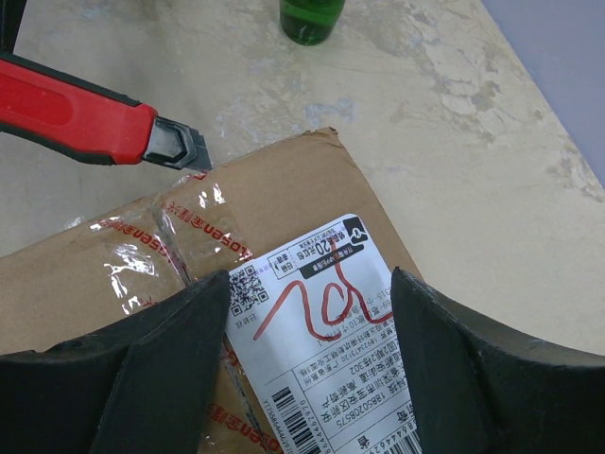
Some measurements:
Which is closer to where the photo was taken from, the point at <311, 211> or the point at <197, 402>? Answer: The point at <197, 402>.
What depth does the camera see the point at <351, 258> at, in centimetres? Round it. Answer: 17 centimetres.
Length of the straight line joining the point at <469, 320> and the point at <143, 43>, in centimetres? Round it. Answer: 42 centimetres.
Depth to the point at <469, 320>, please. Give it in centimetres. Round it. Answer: 9 centimetres.
